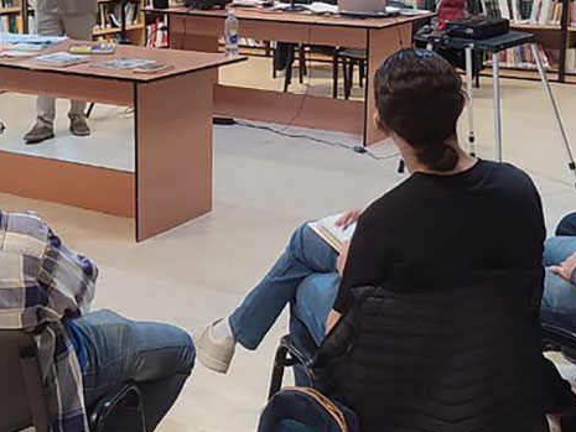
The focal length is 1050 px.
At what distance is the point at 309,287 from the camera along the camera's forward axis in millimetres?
2454

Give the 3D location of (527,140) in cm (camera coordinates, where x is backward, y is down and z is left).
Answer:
(-638, -46, -143)

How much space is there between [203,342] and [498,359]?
2.89ft

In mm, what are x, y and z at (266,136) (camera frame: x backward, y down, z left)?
(-6481, -491, 134)

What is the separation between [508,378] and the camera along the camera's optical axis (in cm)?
211

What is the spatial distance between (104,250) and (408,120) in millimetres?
2524

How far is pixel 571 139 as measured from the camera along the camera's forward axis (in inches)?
253

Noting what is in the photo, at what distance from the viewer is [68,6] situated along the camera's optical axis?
6.45 metres

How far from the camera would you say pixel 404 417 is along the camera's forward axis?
6.80ft

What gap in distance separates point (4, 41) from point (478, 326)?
3.89 meters

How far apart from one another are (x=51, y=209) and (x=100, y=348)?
289 centimetres

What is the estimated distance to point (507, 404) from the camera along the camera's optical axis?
2.12 metres

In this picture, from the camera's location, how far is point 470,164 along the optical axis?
2062 mm

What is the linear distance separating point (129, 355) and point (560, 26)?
6910 mm

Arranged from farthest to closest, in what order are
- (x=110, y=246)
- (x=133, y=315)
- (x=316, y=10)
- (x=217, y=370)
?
(x=316, y=10)
(x=110, y=246)
(x=133, y=315)
(x=217, y=370)

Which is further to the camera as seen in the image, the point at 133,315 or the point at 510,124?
the point at 510,124

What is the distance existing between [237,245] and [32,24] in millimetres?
4388

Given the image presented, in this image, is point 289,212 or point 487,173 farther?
point 289,212

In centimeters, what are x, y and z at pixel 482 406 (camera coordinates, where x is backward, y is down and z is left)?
(-208, 37, -38)

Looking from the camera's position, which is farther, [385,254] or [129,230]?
[129,230]

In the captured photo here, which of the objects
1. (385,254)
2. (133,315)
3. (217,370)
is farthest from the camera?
(133,315)

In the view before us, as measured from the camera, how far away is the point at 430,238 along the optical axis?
1956mm

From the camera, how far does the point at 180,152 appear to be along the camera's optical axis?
4657mm
